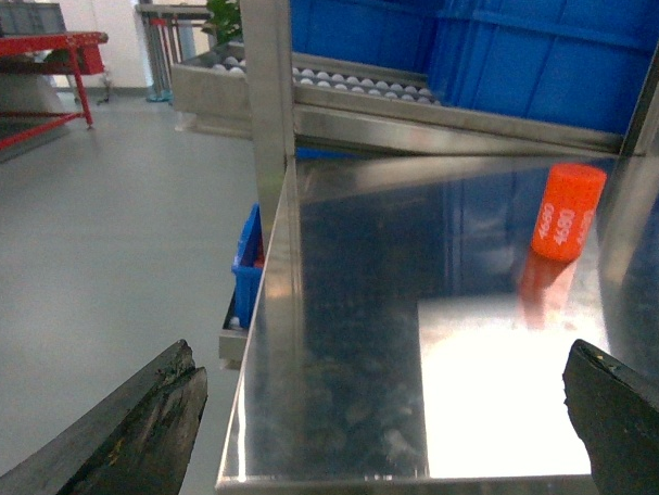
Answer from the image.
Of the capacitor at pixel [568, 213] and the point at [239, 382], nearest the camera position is the point at [239, 382].
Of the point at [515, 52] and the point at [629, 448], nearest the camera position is the point at [629, 448].
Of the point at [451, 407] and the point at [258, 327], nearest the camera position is the point at [451, 407].
